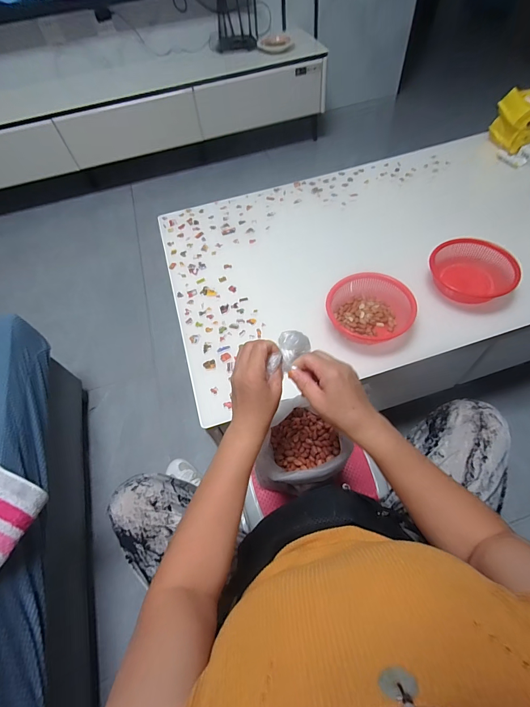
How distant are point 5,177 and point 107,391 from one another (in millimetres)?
1344

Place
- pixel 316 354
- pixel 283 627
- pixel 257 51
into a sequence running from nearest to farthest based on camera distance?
pixel 283 627
pixel 316 354
pixel 257 51

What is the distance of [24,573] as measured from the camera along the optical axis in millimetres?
583

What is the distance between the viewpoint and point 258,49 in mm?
1642

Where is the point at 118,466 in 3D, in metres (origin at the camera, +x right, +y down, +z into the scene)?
(-0.451, 0.350, 1.011)

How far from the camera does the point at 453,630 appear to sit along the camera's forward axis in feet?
0.688

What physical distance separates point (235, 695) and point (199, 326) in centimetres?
62.9

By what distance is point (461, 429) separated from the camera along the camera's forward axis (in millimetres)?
513

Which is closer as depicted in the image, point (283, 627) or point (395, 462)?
point (283, 627)

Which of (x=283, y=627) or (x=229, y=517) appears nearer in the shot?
(x=283, y=627)

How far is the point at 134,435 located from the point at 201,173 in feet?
4.911

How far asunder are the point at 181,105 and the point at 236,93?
0.275m

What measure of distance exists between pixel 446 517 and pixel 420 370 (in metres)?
0.597

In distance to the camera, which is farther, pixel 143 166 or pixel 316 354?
pixel 143 166

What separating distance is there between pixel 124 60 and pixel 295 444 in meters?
2.155

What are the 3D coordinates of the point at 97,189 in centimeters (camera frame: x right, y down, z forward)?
(-93.8, -91.9, 188.3)

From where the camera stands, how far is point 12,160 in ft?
5.379

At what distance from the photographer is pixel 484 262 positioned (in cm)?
74.4

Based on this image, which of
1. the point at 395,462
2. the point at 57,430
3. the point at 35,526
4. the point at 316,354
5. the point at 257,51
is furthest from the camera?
the point at 257,51

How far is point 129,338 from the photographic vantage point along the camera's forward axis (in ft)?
4.438

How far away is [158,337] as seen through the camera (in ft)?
4.378

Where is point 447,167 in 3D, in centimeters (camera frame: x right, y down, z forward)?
(56.4, -57.0, 100.9)

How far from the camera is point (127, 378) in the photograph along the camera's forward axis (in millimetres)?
1236
